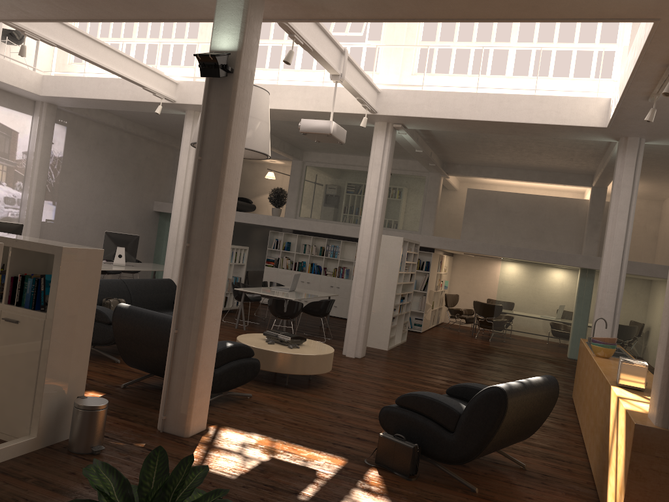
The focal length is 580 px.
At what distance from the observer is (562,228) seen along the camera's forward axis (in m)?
17.4

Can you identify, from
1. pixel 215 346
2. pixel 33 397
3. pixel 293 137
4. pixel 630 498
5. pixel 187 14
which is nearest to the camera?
pixel 630 498

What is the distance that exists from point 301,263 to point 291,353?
412 inches

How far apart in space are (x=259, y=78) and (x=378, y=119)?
3.41 metres

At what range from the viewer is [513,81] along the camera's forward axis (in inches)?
462

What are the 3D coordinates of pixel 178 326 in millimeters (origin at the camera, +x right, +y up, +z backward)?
(-1706, -823, -6316)

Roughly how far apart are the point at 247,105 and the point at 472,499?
4744 millimetres

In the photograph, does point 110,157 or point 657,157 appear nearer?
point 657,157

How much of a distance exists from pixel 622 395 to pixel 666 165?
404 inches

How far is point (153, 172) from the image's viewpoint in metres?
20.4

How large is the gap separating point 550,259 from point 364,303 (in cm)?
672

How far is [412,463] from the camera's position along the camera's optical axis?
19.8 ft

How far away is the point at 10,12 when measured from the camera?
8.49 m

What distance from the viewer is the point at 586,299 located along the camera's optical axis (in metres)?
16.2

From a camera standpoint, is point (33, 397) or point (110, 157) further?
point (110, 157)

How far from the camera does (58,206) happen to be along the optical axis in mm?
16677

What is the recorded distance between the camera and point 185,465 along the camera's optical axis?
11.2 feet

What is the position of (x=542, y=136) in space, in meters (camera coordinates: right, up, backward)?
(4.12, 2.27, -11.47)

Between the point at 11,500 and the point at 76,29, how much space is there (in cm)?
846

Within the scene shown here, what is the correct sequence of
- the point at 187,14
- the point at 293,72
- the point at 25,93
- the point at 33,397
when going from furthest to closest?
the point at 25,93 → the point at 293,72 → the point at 187,14 → the point at 33,397

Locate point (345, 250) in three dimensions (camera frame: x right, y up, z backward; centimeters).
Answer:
(37, 3, -1900)

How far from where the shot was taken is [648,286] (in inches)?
617
